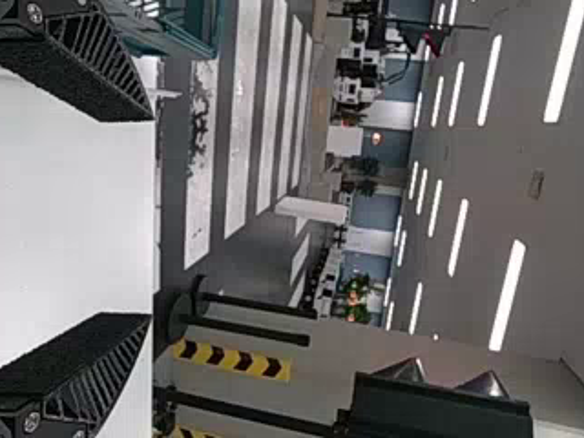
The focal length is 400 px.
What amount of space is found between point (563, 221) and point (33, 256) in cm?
369.1

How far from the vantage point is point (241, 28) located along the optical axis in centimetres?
299.4

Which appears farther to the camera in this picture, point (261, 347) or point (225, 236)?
point (225, 236)

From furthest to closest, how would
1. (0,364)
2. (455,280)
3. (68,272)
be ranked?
(455,280) → (68,272) → (0,364)

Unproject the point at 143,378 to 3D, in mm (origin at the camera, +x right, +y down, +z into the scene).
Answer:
(-271, 292, 720)

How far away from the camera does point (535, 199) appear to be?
3732mm

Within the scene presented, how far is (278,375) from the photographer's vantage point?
97.40 inches

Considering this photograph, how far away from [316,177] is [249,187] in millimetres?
4012

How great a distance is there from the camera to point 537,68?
13.575 feet

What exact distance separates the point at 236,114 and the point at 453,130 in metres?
6.056

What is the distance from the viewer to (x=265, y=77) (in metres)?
3.830

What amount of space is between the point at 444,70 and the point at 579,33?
685.6 centimetres

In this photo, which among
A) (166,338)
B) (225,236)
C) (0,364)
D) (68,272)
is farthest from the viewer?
(225,236)

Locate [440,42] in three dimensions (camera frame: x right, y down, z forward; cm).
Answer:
(221.5, -262.8, 585.5)

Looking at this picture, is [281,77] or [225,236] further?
[281,77]

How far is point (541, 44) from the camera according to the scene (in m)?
4.124

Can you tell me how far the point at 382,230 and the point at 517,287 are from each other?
8.060 m

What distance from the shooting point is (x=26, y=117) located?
0.401 metres

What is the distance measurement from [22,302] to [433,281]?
784.0 centimetres

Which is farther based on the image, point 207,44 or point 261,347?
point 261,347

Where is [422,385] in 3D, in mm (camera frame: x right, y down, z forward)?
(552, 708, 1672)

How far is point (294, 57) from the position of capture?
494.5 cm

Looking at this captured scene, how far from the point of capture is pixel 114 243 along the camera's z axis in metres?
0.576
